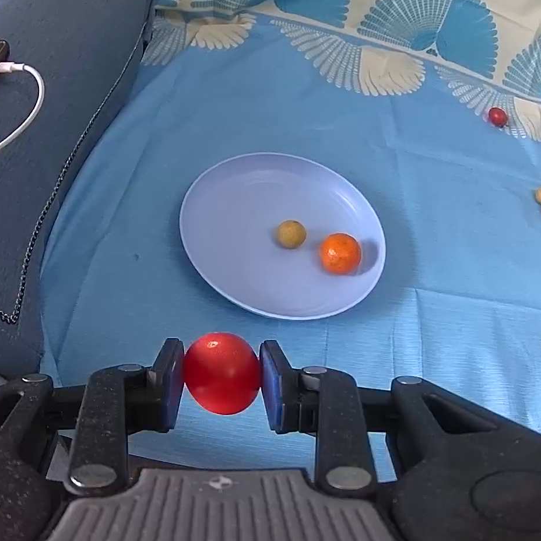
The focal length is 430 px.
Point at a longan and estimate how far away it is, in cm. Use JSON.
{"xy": [290, 235], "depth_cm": 40.8}
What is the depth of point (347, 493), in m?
0.057
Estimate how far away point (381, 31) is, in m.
0.654
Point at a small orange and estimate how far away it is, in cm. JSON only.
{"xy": [340, 253], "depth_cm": 38.8}
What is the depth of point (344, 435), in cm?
7.2
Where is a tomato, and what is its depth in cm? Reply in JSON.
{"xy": [222, 380], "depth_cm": 12.7}
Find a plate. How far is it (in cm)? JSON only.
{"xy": [236, 229], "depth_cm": 42.0}
